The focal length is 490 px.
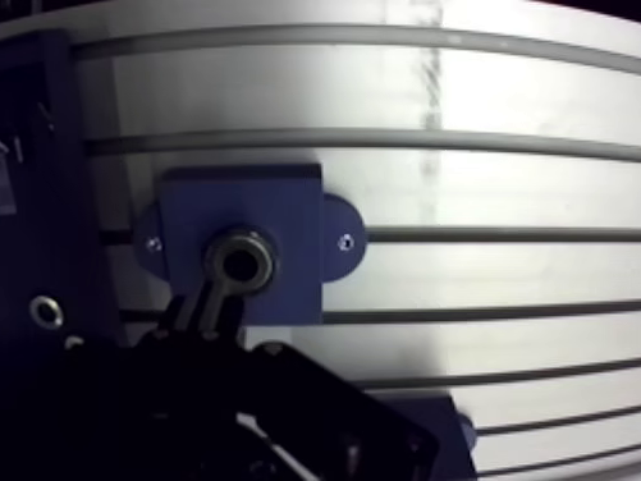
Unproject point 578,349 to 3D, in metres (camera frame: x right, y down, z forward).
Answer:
(0.172, 0.071, 0.287)

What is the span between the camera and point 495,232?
254mm

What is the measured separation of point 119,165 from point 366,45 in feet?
0.441

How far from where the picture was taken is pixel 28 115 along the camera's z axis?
0.211 meters

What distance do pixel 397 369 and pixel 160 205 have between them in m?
0.167

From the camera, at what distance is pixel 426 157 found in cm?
23.4

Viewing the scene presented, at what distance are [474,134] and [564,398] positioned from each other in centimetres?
20.3

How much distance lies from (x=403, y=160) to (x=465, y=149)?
1.28 inches

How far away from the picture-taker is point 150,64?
0.694ft

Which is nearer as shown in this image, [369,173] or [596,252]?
[369,173]

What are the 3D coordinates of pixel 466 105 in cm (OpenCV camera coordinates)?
(7.1, -6.5, 22.4)

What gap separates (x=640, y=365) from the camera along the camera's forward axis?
299 millimetres

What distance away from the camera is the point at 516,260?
0.258 m

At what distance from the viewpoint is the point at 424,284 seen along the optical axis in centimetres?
26.3

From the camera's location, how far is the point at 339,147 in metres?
0.232

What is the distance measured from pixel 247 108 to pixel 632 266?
0.808 ft

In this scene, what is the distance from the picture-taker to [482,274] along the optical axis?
10.29 inches

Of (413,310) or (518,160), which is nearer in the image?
(518,160)

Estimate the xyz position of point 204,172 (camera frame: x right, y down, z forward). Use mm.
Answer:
(-54, -32, 222)
